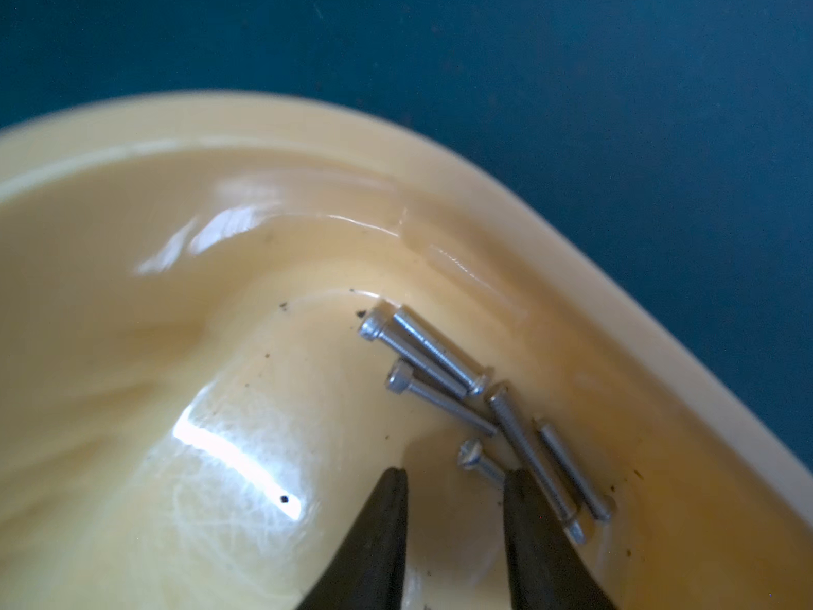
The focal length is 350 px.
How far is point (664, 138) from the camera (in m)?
0.128
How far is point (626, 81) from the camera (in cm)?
12.6
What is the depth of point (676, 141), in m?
0.129
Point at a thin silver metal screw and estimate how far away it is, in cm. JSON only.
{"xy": [601, 505], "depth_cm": 10.6}
